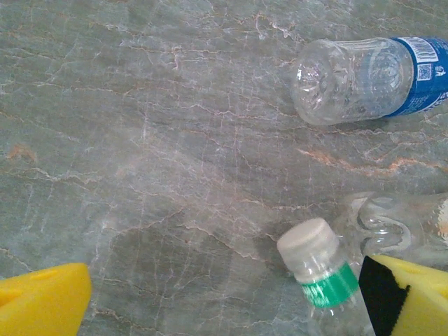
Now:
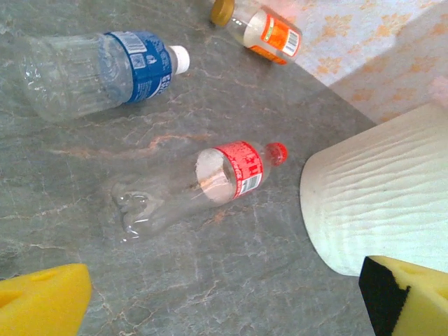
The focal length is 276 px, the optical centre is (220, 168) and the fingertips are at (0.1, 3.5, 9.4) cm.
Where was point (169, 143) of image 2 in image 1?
[413, 169]
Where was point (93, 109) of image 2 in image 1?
[354, 118]
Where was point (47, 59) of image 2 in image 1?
[340, 64]
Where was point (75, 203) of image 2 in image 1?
[308, 207]
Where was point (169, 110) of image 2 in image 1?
[421, 130]
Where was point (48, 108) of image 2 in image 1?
[315, 110]
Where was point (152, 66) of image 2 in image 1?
[437, 80]
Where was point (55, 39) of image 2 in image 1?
[346, 43]
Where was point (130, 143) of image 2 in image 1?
[370, 159]
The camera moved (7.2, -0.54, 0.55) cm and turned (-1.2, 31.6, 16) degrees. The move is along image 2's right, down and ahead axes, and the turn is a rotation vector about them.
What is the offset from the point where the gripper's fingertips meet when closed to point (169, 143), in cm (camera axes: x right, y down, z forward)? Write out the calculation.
Same point in image 1: (413, 169)
Lens distortion: small
With the camera's turn undone = (413, 169) rotated by (1.2, -31.6, -16) degrees = (232, 139)
Shift in x = 232 - 169 = 63 px
Pixels from centre = 232 - 220 = 12 px
Depth = (focal length * move right - pixels from centre * move ahead) / shift = (276 * 7.2 - 12 * 0.55) / 63 = (1987.2 - 6.6) / 63 = 1980.6 / 63 = 31.4 cm
Right of the camera = (x - centre x) * depth / focal length = (169 - 220) * 31.4 / 276 = -5.8 cm
Down from the camera = (y - centre y) * depth / focal length = (143 - 168) * 31.4 / 276 = -2.8 cm
Offset = (right, down, depth) - fingertips = (-5.8, -2.8, 31.4) - (0.1, 3.5, 9.4) = (-5.9, -6.3, 22.0) cm
Between the fingers? no
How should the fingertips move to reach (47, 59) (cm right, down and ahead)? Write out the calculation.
Same point in image 1: (340, 64)
Lens distortion: small
With the camera's turn undone = (340, 64) rotated by (1.2, -31.6, -16) degrees = (150, 56)
Shift in x = 150 - 47 = 103 px
Pixels from centre = 150 - 220 = -70 px
Depth = (focal length * move right - pixels from centre * move ahead) / shift = (276 * 7.2 - (-70) * 0.55) / 103 = (1987.2 - (-38.5)) / 103 = 2025.7 / 103 = 19.7 cm
Right of the camera: about -12.5 cm
Down from the camera: about -7.9 cm
Offset = (right, down, depth) - fingertips = (-12.5, -7.9, 19.7) - (0.1, 3.5, 9.4) = (-12.6, -11.4, 10.3) cm
Between the fingers? no
